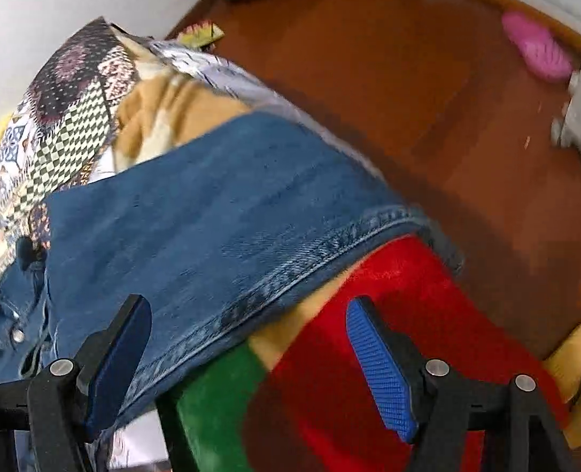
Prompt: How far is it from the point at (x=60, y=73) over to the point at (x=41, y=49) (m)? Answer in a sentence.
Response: distance from the point at (x=60, y=73) to the point at (x=41, y=49) is roughly 0.806 m

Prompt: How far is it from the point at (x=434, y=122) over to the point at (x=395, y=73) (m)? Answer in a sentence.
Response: distance from the point at (x=434, y=122) to the point at (x=395, y=73) is roughly 0.178 m

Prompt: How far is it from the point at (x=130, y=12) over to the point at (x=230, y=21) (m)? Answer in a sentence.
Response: distance from the point at (x=130, y=12) to the point at (x=230, y=21) is roughly 0.457 m

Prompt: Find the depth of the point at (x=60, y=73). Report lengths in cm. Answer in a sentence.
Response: Along the camera's viewing axis, the point at (x=60, y=73) is 48.6 cm out.

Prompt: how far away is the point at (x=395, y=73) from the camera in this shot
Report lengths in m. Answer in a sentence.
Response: The distance between the lens and the point at (x=395, y=73) is 0.731 m.

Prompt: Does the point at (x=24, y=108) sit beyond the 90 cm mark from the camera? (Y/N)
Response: N.

